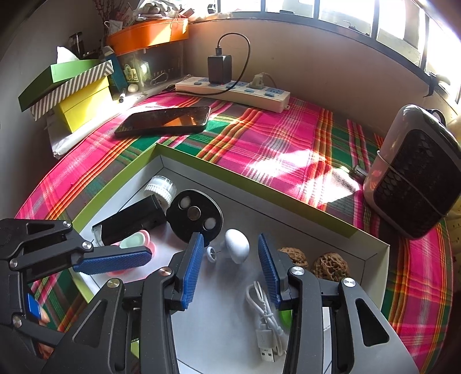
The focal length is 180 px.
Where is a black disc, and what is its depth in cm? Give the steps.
Pixel: (192, 211)
Opposite edges: (174, 197), (215, 238)
Apparent size = sqrt((215 - 174)^2 + (238 - 197)^2) = 58 px
Actual size: about 4.6 cm
Distance = focal length * actual size / apparent size = 180 * 4.6 / 58 = 14.3 cm
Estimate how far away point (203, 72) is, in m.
0.47
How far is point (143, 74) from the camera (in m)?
0.38
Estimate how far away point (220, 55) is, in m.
0.28
